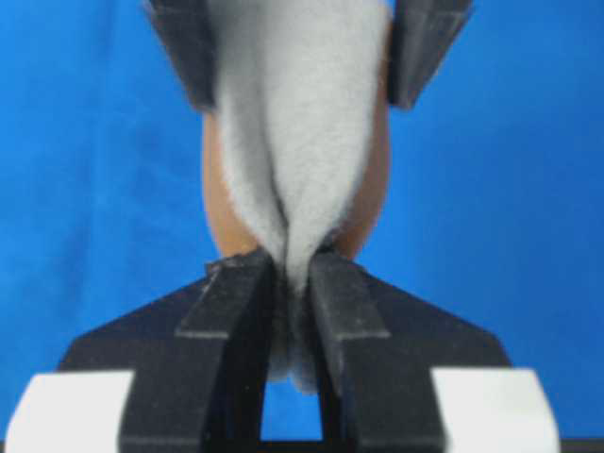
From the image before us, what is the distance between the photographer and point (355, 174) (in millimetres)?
148

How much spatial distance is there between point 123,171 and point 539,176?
20.4cm

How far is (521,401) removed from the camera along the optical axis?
7.1cm

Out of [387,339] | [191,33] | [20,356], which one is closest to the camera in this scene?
[387,339]

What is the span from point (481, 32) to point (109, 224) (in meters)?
0.22

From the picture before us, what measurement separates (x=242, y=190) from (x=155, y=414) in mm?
89

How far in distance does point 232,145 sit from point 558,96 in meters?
0.23

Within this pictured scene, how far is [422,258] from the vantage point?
0.929ft

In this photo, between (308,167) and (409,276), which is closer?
(308,167)

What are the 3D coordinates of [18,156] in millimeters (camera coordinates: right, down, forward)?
(-138, -39, 303)

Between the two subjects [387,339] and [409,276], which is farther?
[409,276]

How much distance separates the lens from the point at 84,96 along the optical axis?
31.7 cm

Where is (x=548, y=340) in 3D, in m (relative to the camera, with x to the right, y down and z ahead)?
(0.109, 0.046, 0.268)

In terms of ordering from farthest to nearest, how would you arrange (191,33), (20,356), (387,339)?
(20,356) > (191,33) > (387,339)

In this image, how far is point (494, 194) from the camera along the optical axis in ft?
0.97

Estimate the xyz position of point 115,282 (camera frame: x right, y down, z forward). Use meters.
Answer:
(-0.083, 0.021, 0.278)

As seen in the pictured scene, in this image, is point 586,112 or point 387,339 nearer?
point 387,339

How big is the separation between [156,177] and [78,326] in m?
0.08

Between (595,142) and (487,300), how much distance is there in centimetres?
10.5

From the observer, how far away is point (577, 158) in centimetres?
30.4

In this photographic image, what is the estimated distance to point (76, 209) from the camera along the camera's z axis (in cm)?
29.2

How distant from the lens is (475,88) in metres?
0.32

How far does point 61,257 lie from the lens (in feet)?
0.93
